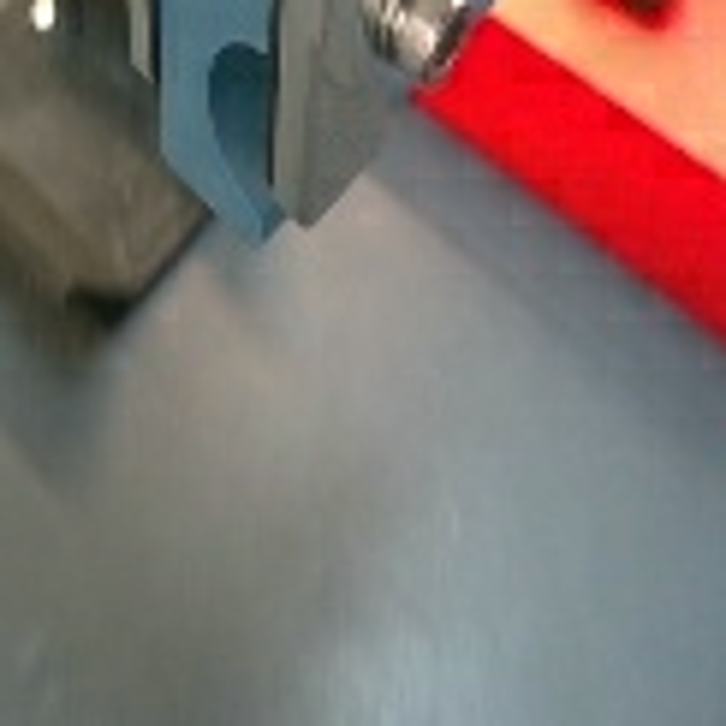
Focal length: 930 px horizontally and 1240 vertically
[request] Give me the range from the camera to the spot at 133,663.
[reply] 10.7 inches
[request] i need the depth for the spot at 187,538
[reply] 11.4 inches
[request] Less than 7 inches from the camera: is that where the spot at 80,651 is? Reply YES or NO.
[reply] NO
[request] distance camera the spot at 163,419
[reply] 11.9 inches
